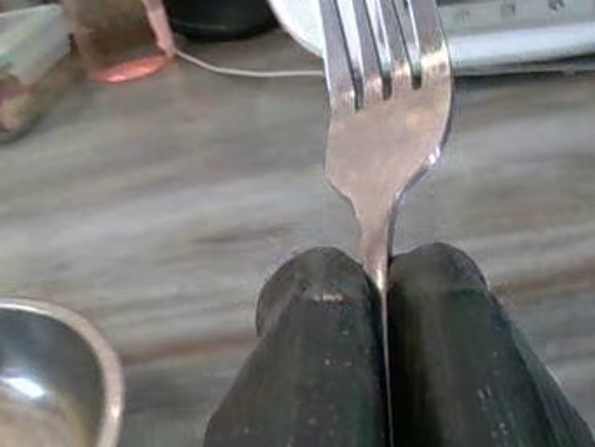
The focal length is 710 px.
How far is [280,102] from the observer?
1.440 feet

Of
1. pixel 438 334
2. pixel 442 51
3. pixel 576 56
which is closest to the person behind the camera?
pixel 438 334

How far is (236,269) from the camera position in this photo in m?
0.28

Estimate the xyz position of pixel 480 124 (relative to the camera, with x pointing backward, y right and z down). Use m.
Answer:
(-0.350, 0.092, -0.050)

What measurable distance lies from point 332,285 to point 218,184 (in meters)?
0.28

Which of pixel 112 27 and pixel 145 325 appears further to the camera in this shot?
pixel 112 27

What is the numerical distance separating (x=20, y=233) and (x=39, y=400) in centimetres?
16.3

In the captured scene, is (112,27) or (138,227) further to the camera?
(112,27)

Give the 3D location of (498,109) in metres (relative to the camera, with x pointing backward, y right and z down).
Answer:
(-0.361, 0.104, -0.059)

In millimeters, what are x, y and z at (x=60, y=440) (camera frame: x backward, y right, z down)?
(-200, -67, 62)

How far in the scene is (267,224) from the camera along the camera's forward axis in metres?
0.31

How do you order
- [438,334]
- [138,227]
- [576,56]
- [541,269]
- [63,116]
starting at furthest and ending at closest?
[63,116] > [576,56] > [138,227] > [541,269] > [438,334]

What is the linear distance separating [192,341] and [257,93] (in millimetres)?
250

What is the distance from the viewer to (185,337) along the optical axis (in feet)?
0.81

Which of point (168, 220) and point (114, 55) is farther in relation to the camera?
point (114, 55)

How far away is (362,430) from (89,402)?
0.517ft

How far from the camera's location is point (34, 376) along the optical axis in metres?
0.22

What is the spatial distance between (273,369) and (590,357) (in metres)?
0.16

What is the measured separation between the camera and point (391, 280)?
0.09 m

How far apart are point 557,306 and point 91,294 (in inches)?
7.10

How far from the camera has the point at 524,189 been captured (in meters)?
0.29

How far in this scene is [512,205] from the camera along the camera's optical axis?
28.0cm

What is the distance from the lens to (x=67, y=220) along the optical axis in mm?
358
